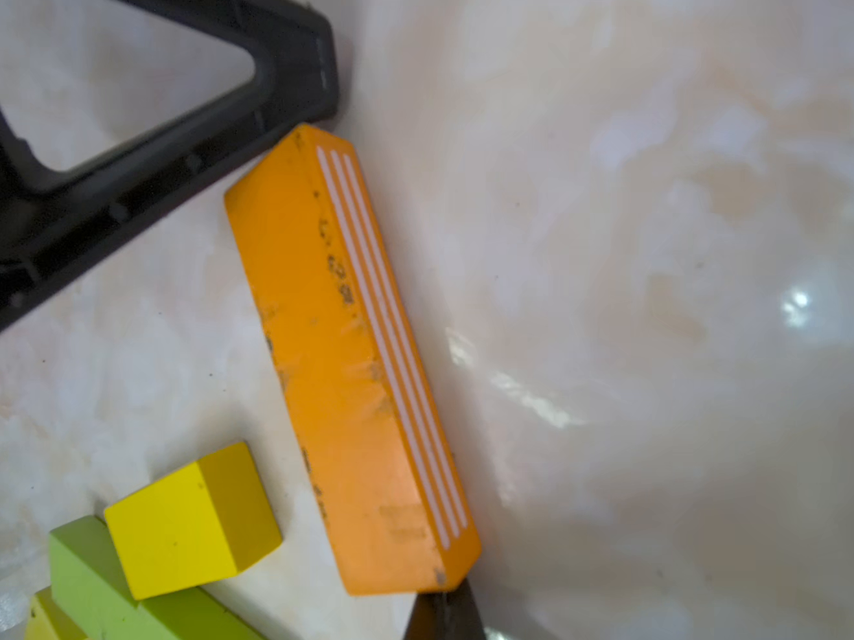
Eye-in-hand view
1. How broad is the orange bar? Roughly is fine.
approx. 3cm
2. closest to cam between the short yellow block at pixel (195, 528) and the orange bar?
the orange bar
